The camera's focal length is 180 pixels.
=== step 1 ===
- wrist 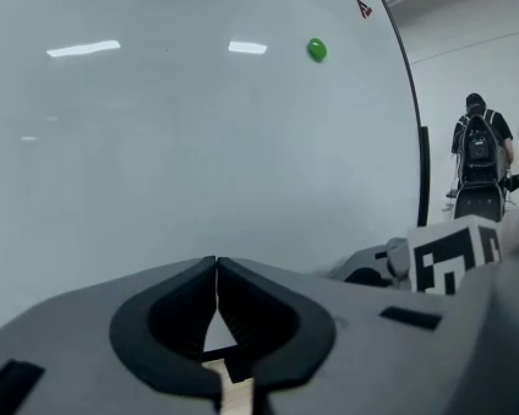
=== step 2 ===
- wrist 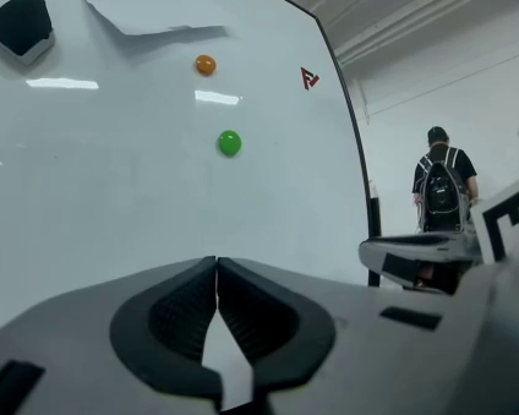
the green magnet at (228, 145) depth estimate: 21.0 cm
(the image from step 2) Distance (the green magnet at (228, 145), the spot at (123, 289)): 18.5 cm
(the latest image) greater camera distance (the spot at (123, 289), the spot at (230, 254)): the spot at (230, 254)
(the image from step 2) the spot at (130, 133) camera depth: 15.3 cm
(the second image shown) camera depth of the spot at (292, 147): 28.3 cm
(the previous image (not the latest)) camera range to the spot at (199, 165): 16.5 cm
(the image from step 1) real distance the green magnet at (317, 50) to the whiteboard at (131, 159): 26.4 cm
